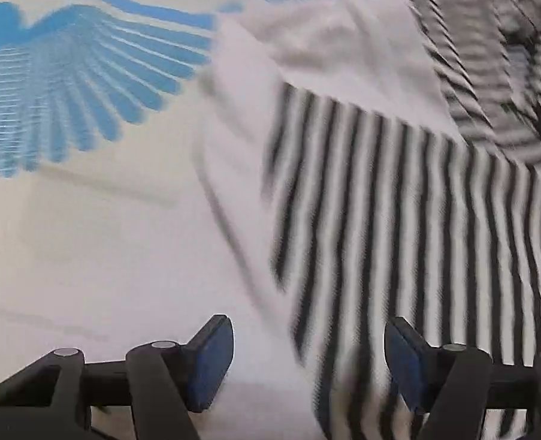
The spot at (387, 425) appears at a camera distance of 7.2 inches.
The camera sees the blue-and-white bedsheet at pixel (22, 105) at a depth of 9.4 inches.
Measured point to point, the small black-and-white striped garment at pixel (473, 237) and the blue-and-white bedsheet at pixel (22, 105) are 11.1 inches apart.
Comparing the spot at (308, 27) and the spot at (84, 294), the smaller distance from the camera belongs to the spot at (84, 294).
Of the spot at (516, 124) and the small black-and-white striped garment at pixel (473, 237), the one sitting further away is the spot at (516, 124).
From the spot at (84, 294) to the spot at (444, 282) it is 7.2 inches.
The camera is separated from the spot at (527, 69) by 12.9 inches.
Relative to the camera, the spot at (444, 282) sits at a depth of 8.8 inches.
